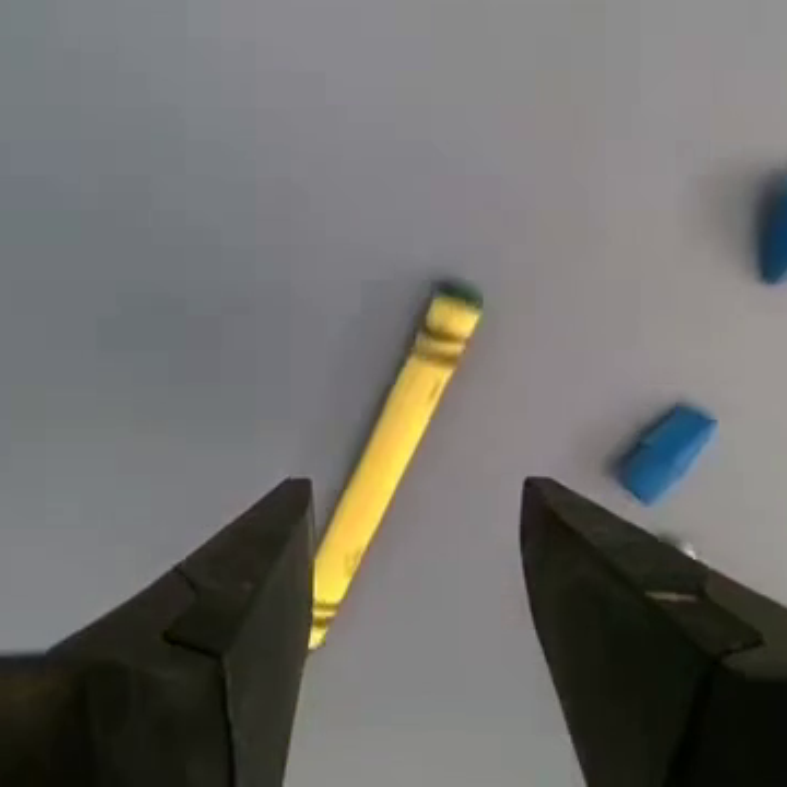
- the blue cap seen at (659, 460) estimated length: 2.5 centimetres
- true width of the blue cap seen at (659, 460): 1.2 centimetres
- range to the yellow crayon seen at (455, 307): 12.7 centimetres
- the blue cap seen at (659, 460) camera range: 15.7 centimetres
